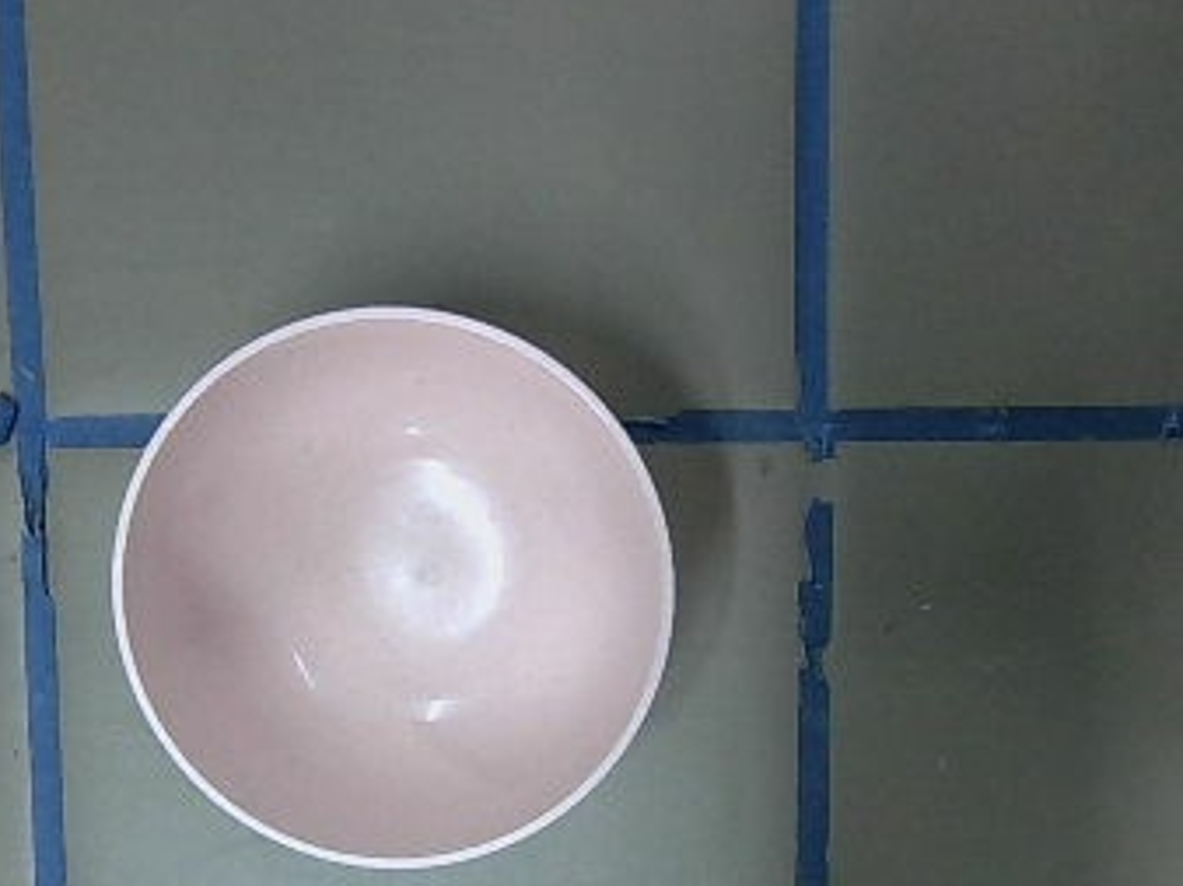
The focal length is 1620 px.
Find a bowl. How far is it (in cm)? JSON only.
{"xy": [397, 548], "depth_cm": 48.9}
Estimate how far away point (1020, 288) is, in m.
0.478
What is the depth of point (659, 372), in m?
0.487
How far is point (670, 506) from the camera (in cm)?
49.1
